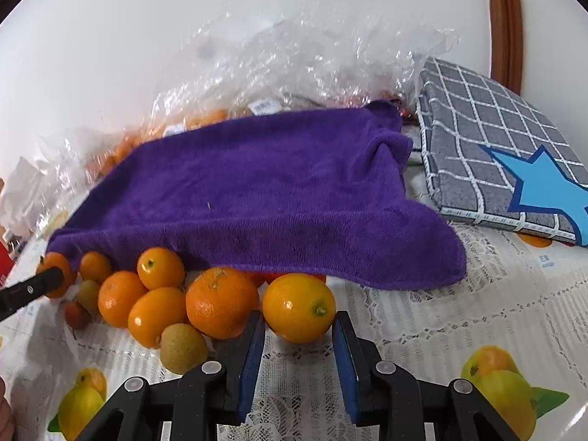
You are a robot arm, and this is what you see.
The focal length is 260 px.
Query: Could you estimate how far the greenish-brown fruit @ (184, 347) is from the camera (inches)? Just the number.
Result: 4.5
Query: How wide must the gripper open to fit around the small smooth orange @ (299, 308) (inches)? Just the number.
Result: 1.3
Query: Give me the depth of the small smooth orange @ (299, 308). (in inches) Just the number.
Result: 4.3
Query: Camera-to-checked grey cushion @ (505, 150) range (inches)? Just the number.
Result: 7.9
